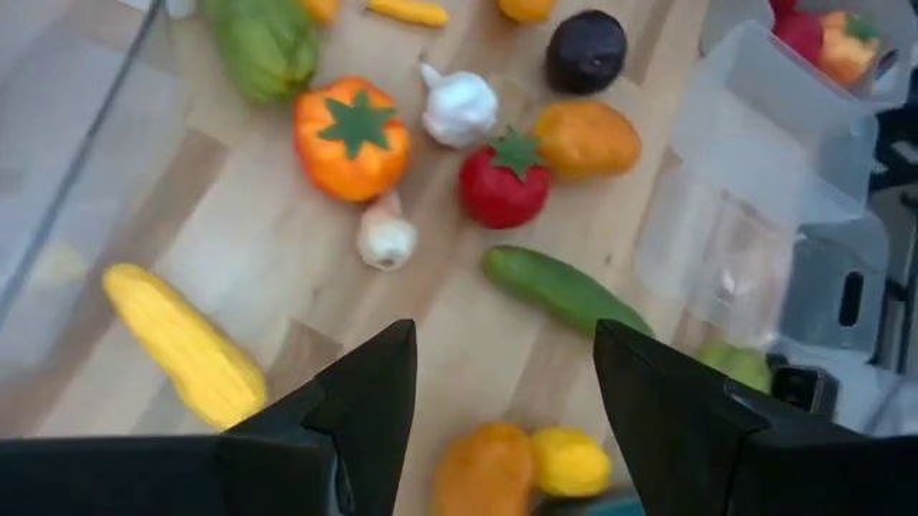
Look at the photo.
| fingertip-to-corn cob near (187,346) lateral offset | Left: 6.7 in. |
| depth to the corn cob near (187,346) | 10.5 in. |
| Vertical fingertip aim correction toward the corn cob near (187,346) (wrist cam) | Down. |
